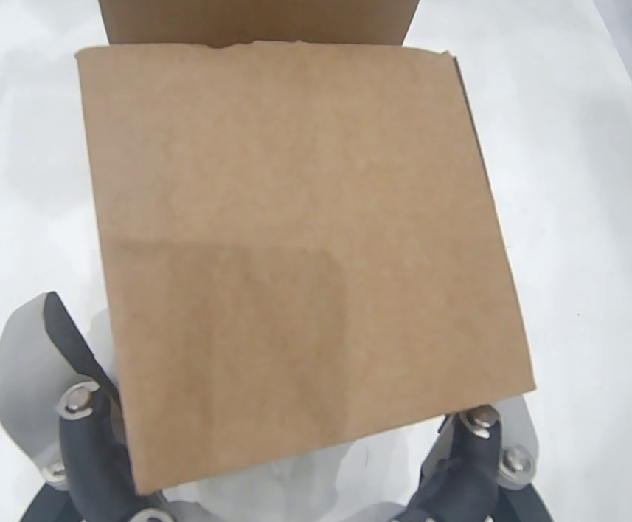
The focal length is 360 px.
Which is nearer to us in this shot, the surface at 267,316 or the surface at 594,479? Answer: the surface at 267,316
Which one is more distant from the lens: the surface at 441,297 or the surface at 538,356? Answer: the surface at 538,356
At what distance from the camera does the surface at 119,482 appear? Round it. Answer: ~6cm
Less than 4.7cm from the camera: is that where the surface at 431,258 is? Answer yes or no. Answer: no
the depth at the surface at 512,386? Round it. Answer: ~7cm
